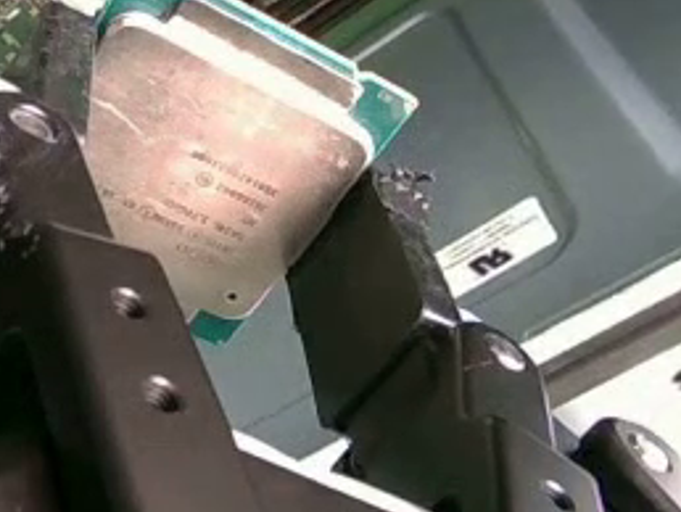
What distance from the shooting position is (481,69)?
0.285 meters

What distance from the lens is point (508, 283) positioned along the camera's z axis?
9.16 inches

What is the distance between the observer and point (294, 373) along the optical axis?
0.245 metres

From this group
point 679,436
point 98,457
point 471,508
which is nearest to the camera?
point 98,457

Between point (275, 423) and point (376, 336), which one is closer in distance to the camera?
point (376, 336)

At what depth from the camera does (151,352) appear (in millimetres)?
85

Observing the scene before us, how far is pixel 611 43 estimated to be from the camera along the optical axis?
26.6cm

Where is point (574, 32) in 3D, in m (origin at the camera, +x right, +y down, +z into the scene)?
(0.058, -0.057, 0.276)

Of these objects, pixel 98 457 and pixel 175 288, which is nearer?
pixel 98 457

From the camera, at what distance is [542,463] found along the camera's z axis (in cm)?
10.7

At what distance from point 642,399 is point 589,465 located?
31.2 cm

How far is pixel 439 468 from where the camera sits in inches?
4.33

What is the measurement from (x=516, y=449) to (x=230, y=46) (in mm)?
65

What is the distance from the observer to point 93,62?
0.436 feet

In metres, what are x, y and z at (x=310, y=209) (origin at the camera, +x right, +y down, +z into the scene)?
(-0.005, -0.007, 0.152)

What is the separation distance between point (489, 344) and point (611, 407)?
29.3cm

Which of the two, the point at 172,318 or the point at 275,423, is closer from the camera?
the point at 172,318

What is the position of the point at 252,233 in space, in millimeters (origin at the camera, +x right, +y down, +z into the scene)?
(-13, -3, 154)

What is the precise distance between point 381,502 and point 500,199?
0.163 meters

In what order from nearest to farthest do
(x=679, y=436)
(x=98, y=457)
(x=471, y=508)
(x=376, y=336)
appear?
(x=98, y=457)
(x=471, y=508)
(x=376, y=336)
(x=679, y=436)

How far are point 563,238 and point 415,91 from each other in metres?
0.081

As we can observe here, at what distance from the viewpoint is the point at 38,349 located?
0.084 metres

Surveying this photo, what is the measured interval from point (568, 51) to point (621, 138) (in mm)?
39
